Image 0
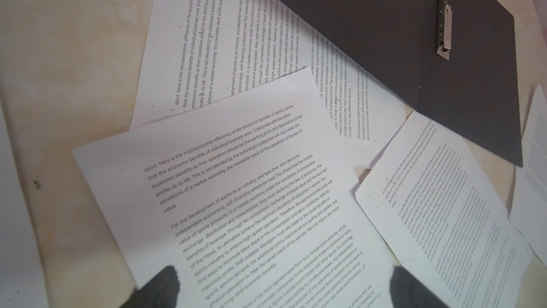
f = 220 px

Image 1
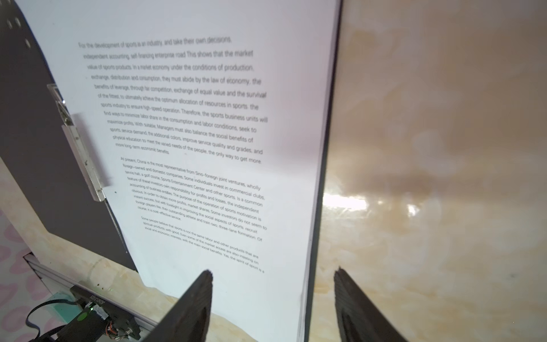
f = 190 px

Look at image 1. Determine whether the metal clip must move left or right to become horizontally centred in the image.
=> right
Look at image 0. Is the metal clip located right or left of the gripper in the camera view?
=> right
